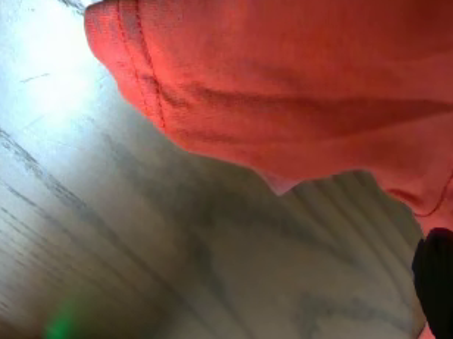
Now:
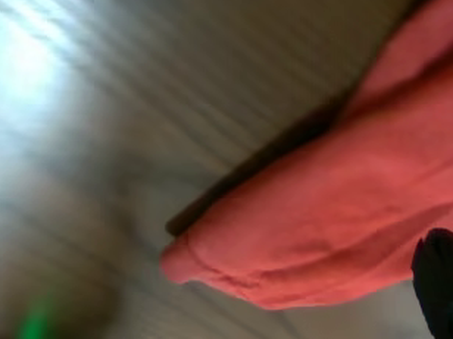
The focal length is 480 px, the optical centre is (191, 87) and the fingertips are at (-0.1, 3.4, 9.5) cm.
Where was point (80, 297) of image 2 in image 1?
[115, 302]
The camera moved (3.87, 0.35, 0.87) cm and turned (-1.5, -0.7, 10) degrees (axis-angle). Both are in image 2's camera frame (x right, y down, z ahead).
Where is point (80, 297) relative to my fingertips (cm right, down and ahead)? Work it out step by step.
Match in image 1: (115, 302)
Lens distortion: small
With the camera's turn undone = (115, 302) rotated by (1.5, 0.7, -10) degrees = (159, 296)
Shift in x = 159 - 80 = 79 px
Pixels from centre = 159 - 191 = -32 px
Depth = (focal length * move right - pixels from centre * move ahead) / shift = (480 * 3.87 - (-32) * 0.87) / 79 = (1857.6 - (-27.84)) / 79 = 1885.44 / 79 = 23.9 cm
Right of the camera: about -5.6 cm
Down from the camera: about 10.6 cm
From the fingertips = (right, down, depth) - fingertips = (-5.6, 10.6, 23.9) - (-0.1, 3.4, 9.5) = (-5.5, 7.2, 14.4) cm
Between the fingers? no
